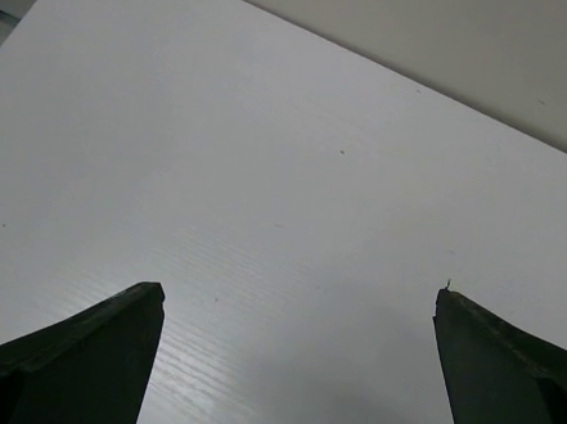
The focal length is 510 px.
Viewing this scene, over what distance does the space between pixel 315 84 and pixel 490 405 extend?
0.307 metres

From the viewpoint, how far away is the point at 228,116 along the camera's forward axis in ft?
1.202

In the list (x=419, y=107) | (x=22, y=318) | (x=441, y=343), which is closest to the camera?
(x=441, y=343)

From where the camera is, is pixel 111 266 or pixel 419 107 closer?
pixel 111 266

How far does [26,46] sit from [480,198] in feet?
1.130

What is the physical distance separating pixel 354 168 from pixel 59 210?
0.657ft

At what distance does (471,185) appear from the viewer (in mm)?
349

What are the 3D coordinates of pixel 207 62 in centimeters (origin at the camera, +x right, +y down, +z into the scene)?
(-5.5, -10.9, 38.1)

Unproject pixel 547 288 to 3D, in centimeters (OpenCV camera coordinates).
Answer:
(17.7, 5.1, 32.5)

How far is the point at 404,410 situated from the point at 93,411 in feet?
0.789

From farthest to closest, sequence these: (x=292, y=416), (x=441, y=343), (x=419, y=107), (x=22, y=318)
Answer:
(x=419, y=107)
(x=22, y=318)
(x=292, y=416)
(x=441, y=343)

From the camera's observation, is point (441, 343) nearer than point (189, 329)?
Yes

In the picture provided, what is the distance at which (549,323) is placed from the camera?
318 millimetres

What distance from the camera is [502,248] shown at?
33.4 centimetres

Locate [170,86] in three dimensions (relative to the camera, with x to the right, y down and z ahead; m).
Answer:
(-0.081, -0.090, 0.374)

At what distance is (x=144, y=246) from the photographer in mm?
337

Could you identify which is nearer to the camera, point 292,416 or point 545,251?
point 292,416

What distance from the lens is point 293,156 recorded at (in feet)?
1.170

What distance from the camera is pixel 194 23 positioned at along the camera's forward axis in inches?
15.40

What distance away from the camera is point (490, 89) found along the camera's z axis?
34.4 cm

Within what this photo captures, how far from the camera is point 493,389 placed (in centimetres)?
9.7

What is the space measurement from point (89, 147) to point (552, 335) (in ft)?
1.106

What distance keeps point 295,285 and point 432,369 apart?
10.3 centimetres
